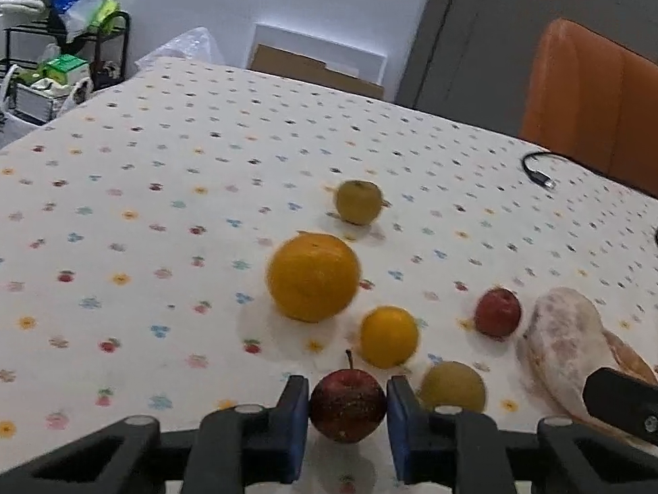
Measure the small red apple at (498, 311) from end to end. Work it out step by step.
Real size: about 2.5 cm
Edge pixels: (489, 337), (506, 289)
Apparent size = sqrt((506 - 489)^2 + (337 - 289)^2) = 51 px
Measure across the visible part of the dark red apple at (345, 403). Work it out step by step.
Real size: about 2.2 cm
Edge pixels: (321, 379), (373, 431)
Apparent size = sqrt((373 - 321)^2 + (431 - 379)^2) = 74 px
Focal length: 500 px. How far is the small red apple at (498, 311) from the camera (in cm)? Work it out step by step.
Depth = focal length * real size / apparent size = 500 * 2.5 / 51 = 24.5 cm
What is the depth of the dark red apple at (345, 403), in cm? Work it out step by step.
Depth = focal length * real size / apparent size = 500 * 2.2 / 74 = 14.9 cm
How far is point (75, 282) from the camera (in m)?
0.20
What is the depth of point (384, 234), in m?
0.29
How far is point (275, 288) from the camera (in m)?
0.20
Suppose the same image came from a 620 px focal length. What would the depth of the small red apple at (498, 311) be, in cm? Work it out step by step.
Depth = focal length * real size / apparent size = 620 * 2.5 / 51 = 30.4 cm
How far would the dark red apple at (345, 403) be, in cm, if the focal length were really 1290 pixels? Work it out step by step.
Depth = focal length * real size / apparent size = 1290 * 2.2 / 74 = 38.4 cm
